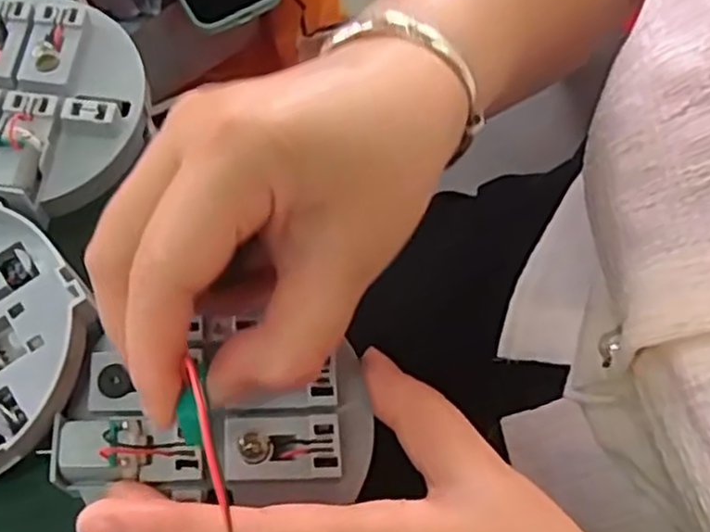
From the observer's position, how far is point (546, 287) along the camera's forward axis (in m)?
0.38

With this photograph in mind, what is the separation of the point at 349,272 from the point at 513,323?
193 millimetres

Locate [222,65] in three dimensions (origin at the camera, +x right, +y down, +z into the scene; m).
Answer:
(-0.124, -0.179, 0.675)

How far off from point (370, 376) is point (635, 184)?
103 millimetres

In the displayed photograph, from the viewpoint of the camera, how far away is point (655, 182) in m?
0.25

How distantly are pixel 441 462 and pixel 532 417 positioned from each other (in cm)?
14.6

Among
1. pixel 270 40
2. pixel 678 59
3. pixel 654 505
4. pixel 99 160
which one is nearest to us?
pixel 678 59

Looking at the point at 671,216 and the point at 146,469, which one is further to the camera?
the point at 671,216

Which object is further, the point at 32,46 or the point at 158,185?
the point at 32,46

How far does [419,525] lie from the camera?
187 mm

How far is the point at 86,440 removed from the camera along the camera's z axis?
0.22 m

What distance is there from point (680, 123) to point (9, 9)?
25.3 centimetres

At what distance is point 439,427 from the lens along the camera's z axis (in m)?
0.23

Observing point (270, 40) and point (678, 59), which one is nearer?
point (678, 59)

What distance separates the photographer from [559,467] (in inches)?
13.57

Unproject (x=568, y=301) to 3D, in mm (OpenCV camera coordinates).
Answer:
(98, 19, 365)

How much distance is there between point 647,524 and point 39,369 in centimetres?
25.7

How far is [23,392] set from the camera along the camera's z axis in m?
0.23

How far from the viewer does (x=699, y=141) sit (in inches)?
9.36

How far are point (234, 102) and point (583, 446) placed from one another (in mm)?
233

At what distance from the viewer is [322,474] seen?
8.89 inches

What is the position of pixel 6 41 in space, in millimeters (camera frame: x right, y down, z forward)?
(-144, -92, 292)

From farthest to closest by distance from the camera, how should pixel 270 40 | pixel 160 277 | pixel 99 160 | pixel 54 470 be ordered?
1. pixel 270 40
2. pixel 99 160
3. pixel 54 470
4. pixel 160 277
